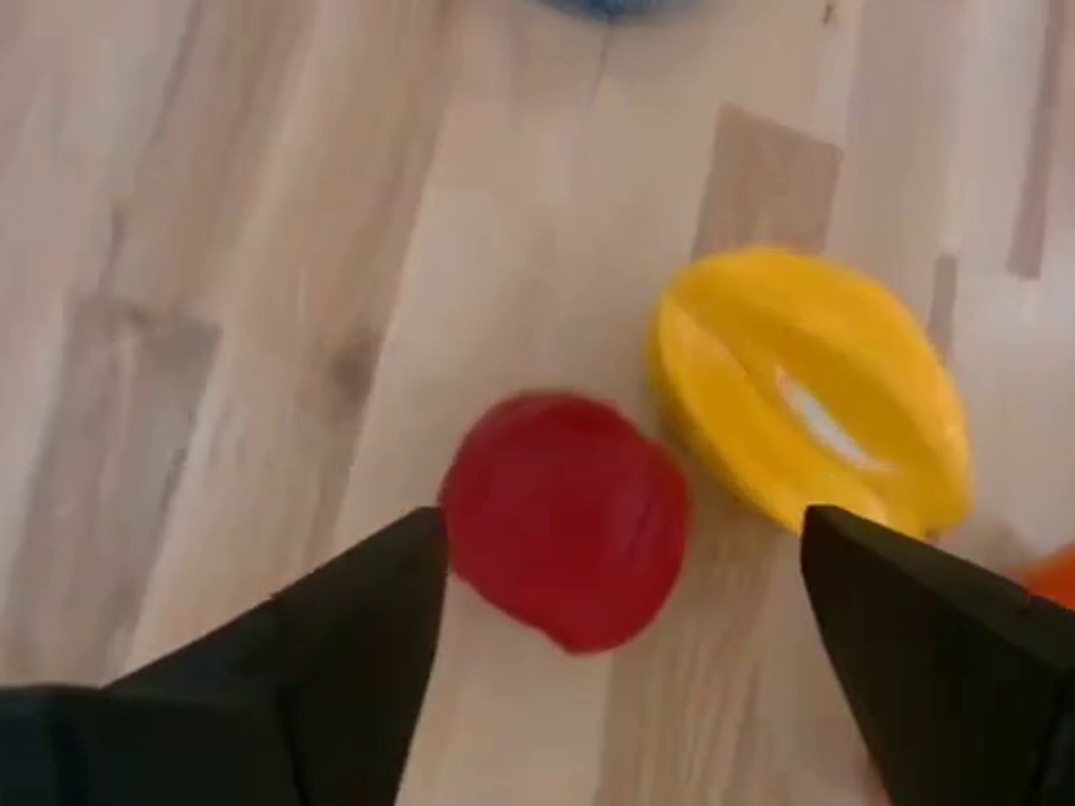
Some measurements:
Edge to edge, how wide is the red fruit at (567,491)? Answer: 5.9 cm
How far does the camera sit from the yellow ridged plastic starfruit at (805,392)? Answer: 18.6 cm
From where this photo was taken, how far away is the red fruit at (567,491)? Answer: 16.4 cm
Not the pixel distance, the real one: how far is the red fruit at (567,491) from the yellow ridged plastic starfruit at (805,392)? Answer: 6.8 cm
